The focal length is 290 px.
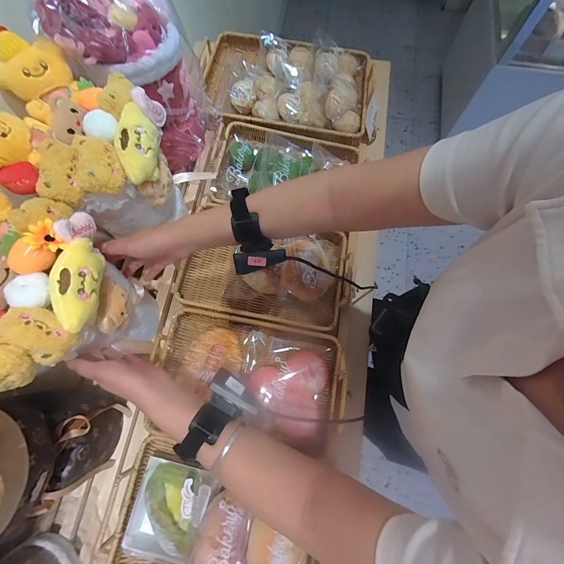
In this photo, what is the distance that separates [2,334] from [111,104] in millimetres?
298

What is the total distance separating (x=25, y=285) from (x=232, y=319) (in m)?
0.279

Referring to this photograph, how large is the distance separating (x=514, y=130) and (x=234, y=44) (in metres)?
0.819

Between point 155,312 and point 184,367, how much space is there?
11.7 centimetres

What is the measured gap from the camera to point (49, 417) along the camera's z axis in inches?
15.73

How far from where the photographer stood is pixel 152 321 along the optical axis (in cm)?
51.5

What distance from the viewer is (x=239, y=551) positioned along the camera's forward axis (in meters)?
0.395

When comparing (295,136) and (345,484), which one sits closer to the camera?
(345,484)

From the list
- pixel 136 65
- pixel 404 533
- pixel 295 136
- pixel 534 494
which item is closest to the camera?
pixel 534 494

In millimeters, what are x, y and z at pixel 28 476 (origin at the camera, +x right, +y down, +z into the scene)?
(-266, 204, 309)

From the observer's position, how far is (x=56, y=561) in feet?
1.394

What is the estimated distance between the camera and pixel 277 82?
2.212ft

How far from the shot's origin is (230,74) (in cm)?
67.2

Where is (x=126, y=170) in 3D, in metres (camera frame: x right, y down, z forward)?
(-0.196, -0.140, 0.371)

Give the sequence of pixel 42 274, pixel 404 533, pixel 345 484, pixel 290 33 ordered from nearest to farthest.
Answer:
pixel 404 533 → pixel 345 484 → pixel 42 274 → pixel 290 33

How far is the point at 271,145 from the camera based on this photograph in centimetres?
65.7

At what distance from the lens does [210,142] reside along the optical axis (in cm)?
67.9

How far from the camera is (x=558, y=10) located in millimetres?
1275

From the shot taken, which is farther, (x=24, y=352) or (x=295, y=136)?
(x=295, y=136)

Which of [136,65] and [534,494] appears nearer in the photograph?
[534,494]

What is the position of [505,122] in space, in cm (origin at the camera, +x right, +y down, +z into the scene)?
(15.6, -11.1, 20.6)

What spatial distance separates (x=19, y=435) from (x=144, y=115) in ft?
1.316

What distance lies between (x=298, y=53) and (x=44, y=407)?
0.856m
